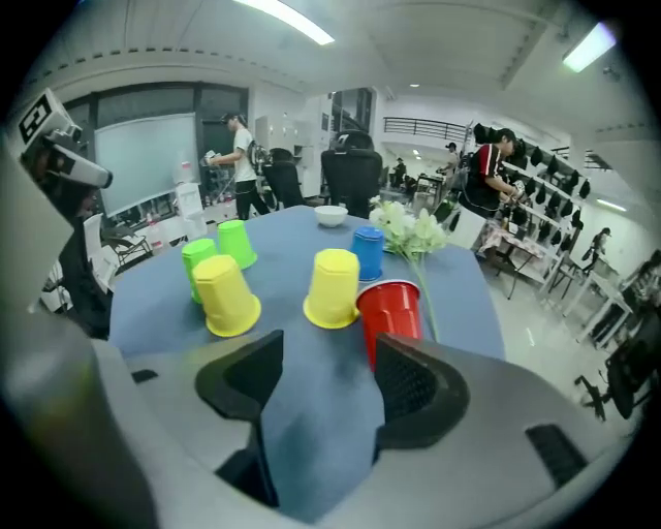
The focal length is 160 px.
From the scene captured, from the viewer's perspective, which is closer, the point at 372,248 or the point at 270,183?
the point at 372,248

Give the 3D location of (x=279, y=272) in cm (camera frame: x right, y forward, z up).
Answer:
(-9.1, 27.0, -2.4)

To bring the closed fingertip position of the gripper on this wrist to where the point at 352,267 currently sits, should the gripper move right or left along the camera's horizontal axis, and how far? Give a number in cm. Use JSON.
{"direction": "right", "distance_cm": 3.0}

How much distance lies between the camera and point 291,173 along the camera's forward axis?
1.122 metres

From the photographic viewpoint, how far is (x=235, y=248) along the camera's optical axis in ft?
0.830

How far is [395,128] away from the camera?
4.141 metres

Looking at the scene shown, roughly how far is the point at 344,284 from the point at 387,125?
642.9 centimetres

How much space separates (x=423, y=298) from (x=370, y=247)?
0.401ft

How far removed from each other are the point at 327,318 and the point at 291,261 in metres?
0.158

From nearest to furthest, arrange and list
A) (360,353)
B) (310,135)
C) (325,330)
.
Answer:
(360,353), (325,330), (310,135)

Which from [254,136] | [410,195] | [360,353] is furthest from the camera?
[410,195]

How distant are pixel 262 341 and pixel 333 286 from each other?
0.094 m

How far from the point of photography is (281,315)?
192 millimetres

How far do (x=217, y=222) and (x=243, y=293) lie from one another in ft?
9.369

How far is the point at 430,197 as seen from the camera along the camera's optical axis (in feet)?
11.234

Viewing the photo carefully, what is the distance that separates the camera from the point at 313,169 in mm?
3276

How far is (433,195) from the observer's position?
335.9 centimetres

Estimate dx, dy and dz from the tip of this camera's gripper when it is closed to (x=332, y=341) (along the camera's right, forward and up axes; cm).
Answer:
(0.9, 5.9, -4.2)

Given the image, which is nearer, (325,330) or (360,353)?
(360,353)

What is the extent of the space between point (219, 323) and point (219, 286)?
5.2 cm

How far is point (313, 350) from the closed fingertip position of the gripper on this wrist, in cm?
6.9

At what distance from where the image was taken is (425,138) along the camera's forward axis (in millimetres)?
3766

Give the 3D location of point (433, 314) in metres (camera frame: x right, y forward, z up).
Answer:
(0.151, 0.198, -0.082)

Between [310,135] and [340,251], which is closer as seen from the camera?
[340,251]

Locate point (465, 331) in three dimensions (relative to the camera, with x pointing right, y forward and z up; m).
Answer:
(0.192, 0.169, -0.103)

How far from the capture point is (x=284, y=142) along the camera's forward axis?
7.890 ft

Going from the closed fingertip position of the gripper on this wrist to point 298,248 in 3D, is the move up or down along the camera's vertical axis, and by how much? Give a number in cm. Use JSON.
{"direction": "up", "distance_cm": 7.6}
